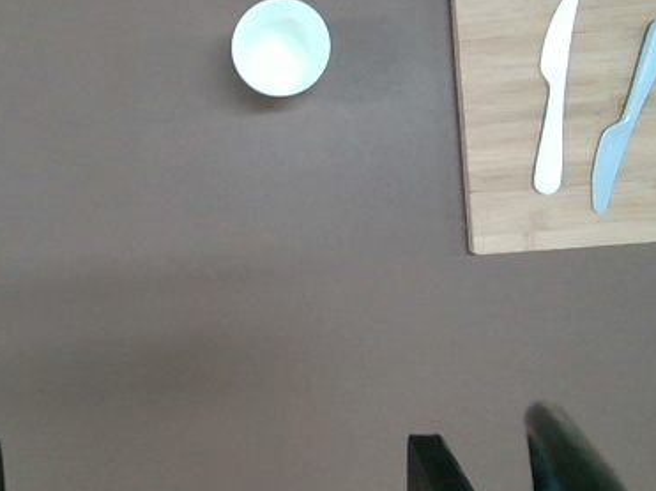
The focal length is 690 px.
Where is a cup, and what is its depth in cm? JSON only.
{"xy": [278, 45], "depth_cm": 55.1}
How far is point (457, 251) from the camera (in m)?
0.61
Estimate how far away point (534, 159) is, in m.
0.59
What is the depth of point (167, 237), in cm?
62.4
